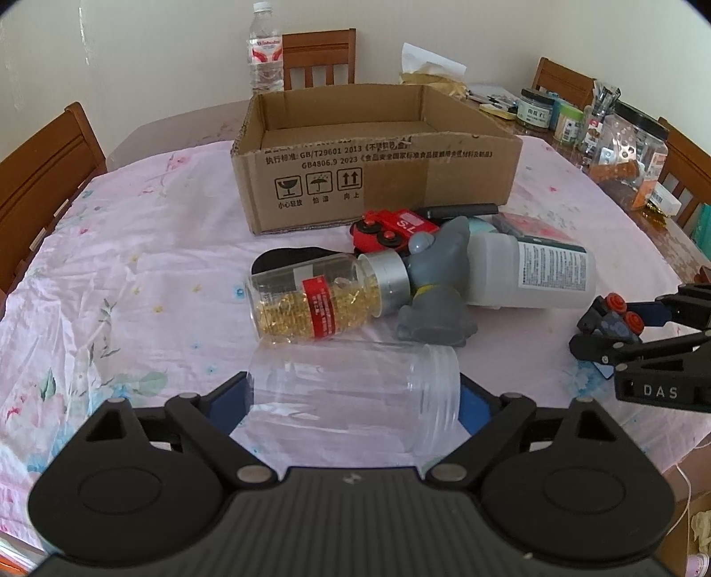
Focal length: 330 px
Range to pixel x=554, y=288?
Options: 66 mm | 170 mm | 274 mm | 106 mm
170 mm
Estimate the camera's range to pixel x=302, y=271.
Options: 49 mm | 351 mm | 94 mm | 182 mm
182 mm
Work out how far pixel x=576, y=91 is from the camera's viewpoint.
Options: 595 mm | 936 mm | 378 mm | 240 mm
936 mm
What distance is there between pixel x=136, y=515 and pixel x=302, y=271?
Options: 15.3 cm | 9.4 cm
15.3 cm
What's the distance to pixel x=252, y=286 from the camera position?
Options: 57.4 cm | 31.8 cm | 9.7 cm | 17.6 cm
17.6 cm
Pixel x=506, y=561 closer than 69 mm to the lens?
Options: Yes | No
Yes
